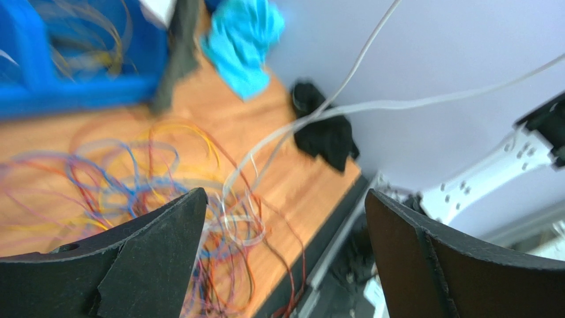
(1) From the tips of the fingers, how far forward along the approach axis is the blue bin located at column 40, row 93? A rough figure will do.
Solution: Roughly 16 centimetres ahead of the tips.
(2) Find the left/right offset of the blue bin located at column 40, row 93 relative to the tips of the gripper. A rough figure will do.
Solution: 25 centimetres to the left, more or less.
